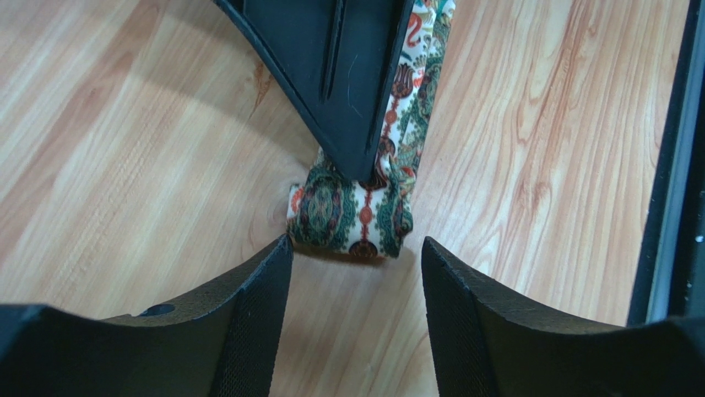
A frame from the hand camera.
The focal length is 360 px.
the small roll near column 352, row 216 horizontal offset from tool tip:
left: 1 mm
